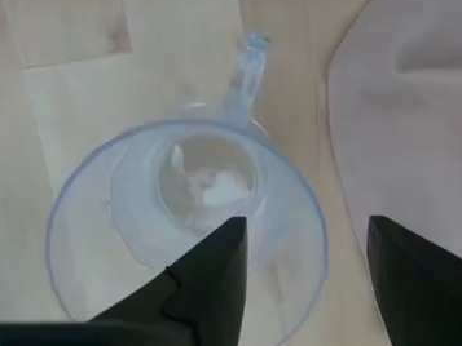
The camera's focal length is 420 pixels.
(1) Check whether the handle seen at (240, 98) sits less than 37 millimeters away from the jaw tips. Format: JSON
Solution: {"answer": false}
